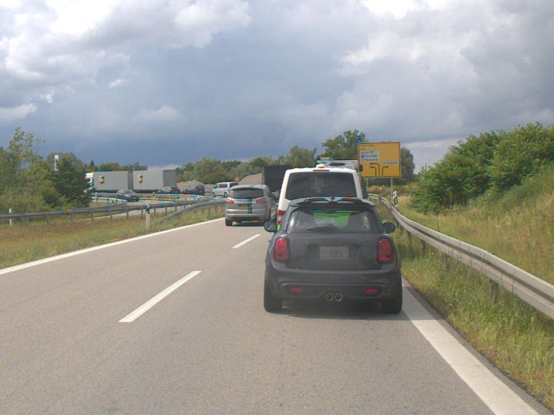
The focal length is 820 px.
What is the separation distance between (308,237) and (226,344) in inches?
90.4

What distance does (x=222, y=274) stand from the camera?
14.8m

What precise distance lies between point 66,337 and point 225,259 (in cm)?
956

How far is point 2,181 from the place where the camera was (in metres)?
76.7

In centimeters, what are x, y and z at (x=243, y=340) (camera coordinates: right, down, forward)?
(-34, 129, 831)

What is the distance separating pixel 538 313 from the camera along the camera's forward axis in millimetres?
9239

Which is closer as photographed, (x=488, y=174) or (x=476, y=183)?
(x=488, y=174)

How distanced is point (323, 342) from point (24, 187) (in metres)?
74.7

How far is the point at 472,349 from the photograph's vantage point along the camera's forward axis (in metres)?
8.05

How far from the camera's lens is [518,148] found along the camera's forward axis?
158ft

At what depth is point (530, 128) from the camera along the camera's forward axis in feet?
160

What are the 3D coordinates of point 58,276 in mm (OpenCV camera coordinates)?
(-3864, 1180, 14324)

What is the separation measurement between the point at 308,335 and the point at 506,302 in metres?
2.50

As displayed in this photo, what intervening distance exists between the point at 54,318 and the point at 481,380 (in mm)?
5293

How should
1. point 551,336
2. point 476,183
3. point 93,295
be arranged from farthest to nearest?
1. point 476,183
2. point 93,295
3. point 551,336

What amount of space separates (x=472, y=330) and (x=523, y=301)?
6.75 feet

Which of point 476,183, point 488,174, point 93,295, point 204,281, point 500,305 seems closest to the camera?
point 500,305

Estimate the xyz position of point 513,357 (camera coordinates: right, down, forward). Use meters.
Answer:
(2.10, 1.28, 7.42)

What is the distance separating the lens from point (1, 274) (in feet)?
48.2

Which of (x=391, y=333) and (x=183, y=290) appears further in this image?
(x=183, y=290)

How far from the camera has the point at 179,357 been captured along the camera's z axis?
7584 mm

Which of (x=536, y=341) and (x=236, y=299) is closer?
(x=536, y=341)

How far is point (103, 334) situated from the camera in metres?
8.65
